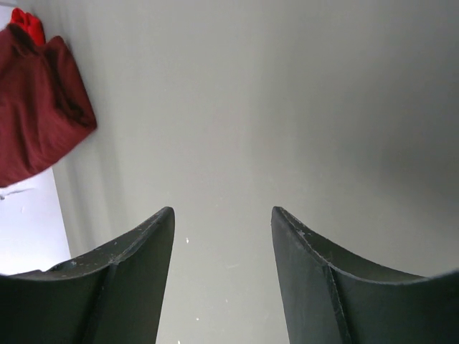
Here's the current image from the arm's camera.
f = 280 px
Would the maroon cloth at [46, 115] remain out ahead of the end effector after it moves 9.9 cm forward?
yes
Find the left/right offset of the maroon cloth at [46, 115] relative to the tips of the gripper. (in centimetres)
left 26 cm
